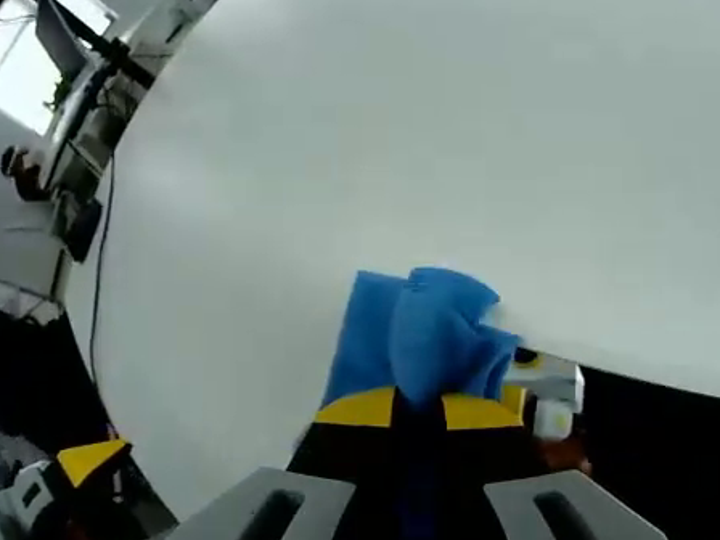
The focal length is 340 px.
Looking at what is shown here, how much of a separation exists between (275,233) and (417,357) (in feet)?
0.412

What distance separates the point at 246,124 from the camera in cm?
24.6

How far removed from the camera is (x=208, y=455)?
0.187m

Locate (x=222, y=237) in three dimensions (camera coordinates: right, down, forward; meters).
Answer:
(-0.097, -0.021, 0.222)

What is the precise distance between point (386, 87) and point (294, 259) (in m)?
0.120

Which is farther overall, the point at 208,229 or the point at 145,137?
the point at 145,137

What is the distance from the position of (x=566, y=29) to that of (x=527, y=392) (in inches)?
8.27

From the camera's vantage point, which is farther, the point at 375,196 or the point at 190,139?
the point at 190,139

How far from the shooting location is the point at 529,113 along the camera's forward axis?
14.3cm

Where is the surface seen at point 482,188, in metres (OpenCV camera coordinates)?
(0.057, -0.038, 0.147)

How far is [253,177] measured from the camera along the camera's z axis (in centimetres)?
22.3

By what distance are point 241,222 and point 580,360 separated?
208 mm

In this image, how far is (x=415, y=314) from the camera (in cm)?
10.8

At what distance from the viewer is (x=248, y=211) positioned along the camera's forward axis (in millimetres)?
215

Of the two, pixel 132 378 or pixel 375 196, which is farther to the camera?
pixel 132 378

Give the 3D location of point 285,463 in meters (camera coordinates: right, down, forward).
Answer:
(-0.043, 0.106, 0.160)

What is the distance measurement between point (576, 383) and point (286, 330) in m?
0.141

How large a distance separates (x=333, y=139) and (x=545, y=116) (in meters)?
0.125

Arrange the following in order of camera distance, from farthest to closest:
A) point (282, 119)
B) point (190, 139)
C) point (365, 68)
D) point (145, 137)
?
point (145, 137)
point (190, 139)
point (282, 119)
point (365, 68)

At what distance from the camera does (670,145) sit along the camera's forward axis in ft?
0.340

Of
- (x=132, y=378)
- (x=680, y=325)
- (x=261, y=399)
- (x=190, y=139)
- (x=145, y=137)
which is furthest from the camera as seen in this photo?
(x=145, y=137)

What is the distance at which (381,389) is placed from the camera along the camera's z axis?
0.108m

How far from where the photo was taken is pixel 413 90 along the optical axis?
0.589 ft
